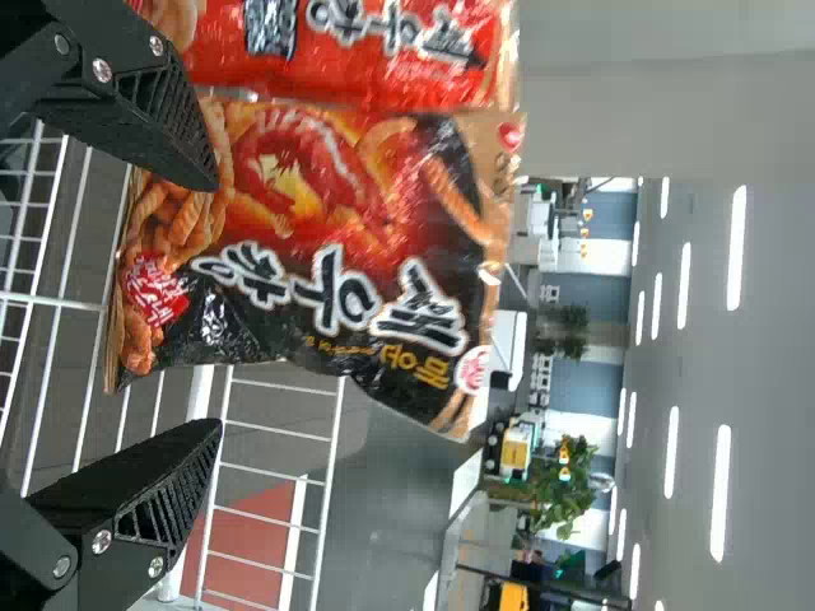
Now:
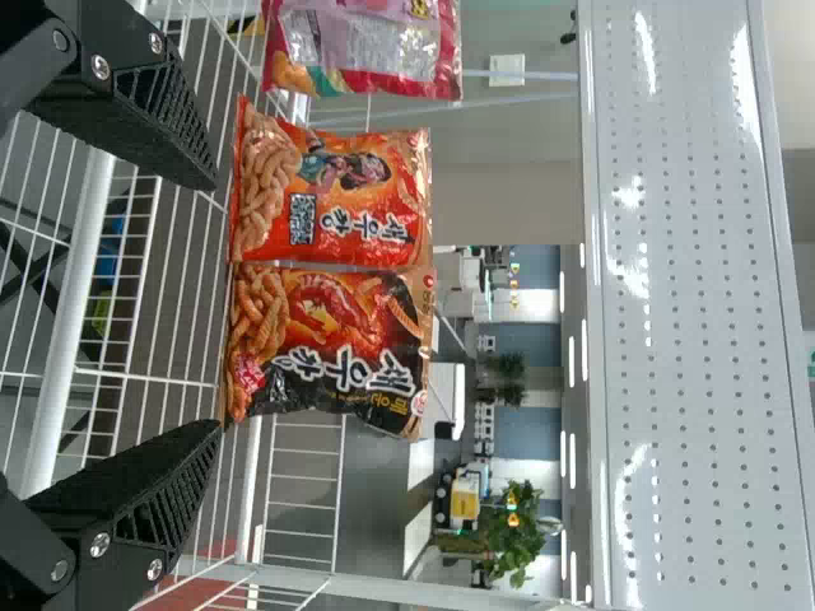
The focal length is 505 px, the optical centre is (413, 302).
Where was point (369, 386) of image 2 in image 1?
[378, 329]
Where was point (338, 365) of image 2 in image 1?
[315, 284]
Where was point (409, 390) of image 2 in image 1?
[454, 343]
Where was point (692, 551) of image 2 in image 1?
out of view
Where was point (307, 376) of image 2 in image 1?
[262, 300]
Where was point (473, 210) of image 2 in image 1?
[552, 130]
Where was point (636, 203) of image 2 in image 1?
out of view
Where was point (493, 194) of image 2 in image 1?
[580, 108]
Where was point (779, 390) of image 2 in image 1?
out of view
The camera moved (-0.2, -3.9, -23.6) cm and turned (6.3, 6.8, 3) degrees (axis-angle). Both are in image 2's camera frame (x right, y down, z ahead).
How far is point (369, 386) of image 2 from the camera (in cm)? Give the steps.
In image 1: (378, 329)
Lens distortion: small
Corrected for the turn = (378, 329) rotated by (-6.3, -6.8, -3) degrees = (319, 390)
Disparity in x = 319 - 369 = -50 px
Pixels from centre = 319 - 413 = -94 px
Depth = (focal length * move right - pixels from centre * move ahead) / disparity = (505 * (-0.2) - (-94) * (-23.6)) / (-50) = (-101 - 2218.4) / (-50) = -2319.4 / (-50) = 46.4 cm
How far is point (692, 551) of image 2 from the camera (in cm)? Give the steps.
In image 1: out of view, so can't triangulate
Depth by eye: about 44.1 cm
